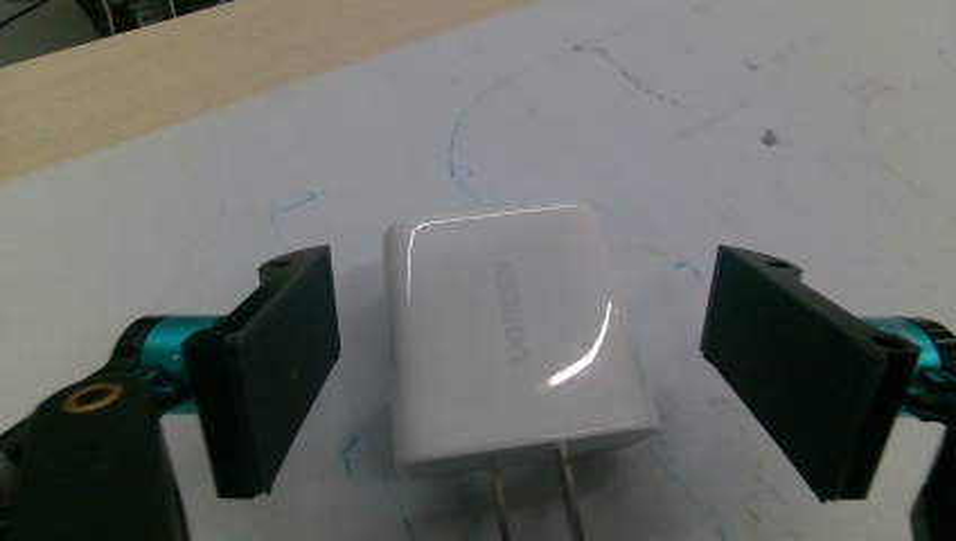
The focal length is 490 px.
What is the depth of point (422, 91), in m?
0.159
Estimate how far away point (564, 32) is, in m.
0.174
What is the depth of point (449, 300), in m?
0.096
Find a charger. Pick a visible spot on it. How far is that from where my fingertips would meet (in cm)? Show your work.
Where the fingertips would meet: pixel (519, 303), depth ≈ 11.4 cm
Charger: pixel (521, 388), depth ≈ 8.8 cm
Forward = object depth − fingertip depth = 8.8 − 11.4 = -2.6 cm
Right of the fingertips ≈ -0.2 cm
Down from the fingertips ≈ 1.4 cm
Distance = √(forward² + right² + down²) = √((-2.6)² + (-0.2)² + 1.4²) = 3.0 cm
